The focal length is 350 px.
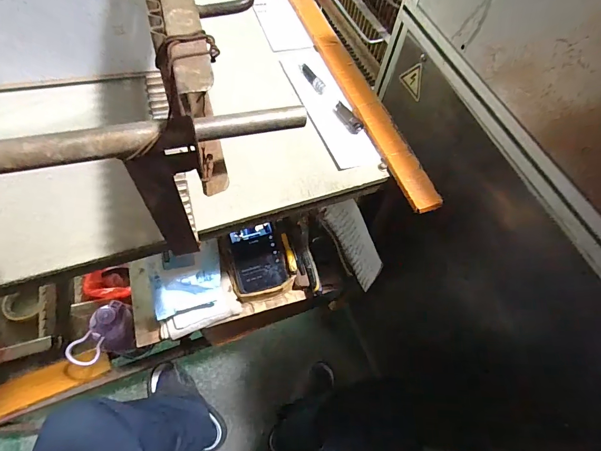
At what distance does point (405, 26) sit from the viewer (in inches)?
18.19

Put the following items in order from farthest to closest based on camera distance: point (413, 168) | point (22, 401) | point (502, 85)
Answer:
point (22, 401) > point (413, 168) > point (502, 85)

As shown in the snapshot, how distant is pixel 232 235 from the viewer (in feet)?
1.841

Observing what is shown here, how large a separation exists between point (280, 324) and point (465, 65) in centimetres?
93.8

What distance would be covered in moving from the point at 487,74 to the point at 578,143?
0.376 feet

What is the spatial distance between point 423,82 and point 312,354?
2.846ft

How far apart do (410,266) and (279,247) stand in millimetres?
366

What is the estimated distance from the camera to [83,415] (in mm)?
550

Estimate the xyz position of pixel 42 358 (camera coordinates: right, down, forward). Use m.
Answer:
(-0.553, 0.285, 0.750)

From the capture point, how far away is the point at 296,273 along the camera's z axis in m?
0.580

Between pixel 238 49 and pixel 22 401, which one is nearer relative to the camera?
pixel 238 49

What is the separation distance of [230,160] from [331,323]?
0.795m

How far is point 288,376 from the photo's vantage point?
1.069 meters

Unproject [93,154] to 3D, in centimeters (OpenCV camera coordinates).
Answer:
(-10.3, -3.5, 17.4)

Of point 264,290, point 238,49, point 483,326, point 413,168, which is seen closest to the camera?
point 413,168

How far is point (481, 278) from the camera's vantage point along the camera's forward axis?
64.7cm

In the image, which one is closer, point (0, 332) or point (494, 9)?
point (494, 9)

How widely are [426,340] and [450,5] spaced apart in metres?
0.615

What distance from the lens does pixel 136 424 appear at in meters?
0.605

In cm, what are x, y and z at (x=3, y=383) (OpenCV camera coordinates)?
(-61.1, 32.5, 72.0)

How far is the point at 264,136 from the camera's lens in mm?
431

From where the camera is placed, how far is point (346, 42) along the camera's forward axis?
0.768 metres
